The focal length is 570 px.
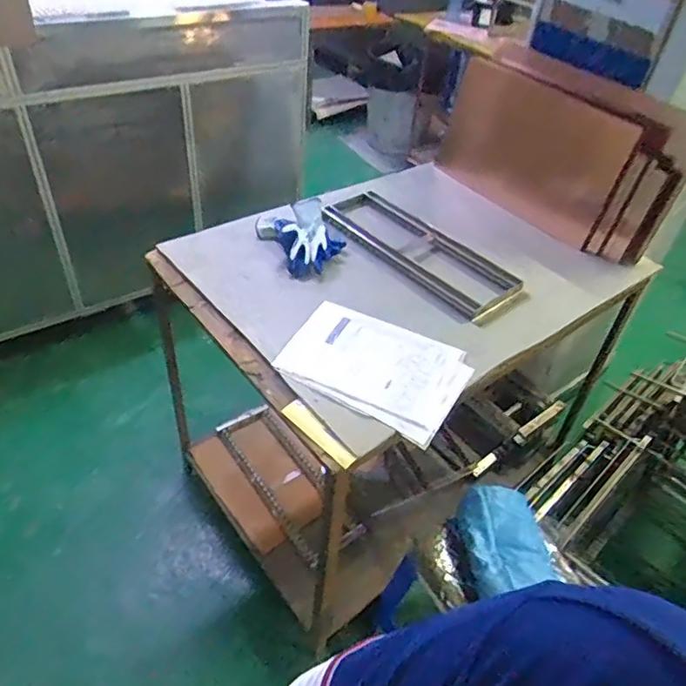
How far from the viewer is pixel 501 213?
1531mm

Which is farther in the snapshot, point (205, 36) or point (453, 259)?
point (205, 36)

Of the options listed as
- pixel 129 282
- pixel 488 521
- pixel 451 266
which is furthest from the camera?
pixel 129 282

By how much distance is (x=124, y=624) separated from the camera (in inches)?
57.57

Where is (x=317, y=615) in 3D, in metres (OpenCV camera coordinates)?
(-0.063, 0.667, 1.385)

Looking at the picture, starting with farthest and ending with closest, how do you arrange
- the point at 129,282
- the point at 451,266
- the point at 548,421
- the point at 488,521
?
the point at 129,282, the point at 548,421, the point at 451,266, the point at 488,521

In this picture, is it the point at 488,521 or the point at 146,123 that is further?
the point at 146,123

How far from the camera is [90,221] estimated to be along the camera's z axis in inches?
82.06

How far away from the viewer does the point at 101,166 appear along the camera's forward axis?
76.75 inches

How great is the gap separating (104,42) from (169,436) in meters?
1.296

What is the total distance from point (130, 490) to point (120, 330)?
0.613m

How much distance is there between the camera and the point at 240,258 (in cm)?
125.5

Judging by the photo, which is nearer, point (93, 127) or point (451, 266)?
point (451, 266)

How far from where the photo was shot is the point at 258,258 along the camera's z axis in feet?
4.126

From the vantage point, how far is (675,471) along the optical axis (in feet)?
4.848

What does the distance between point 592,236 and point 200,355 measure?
4.217 ft

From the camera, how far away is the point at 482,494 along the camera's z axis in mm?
1190

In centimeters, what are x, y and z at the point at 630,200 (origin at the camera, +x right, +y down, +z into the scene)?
(64.8, -32.1, 127.5)

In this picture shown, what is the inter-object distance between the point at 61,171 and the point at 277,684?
68.57 inches

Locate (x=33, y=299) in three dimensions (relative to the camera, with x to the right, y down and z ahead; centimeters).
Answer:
(-103.7, -14.7, 189.7)

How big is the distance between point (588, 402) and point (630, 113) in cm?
77.8

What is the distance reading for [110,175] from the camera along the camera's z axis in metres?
1.977

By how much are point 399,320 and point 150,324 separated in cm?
112.9
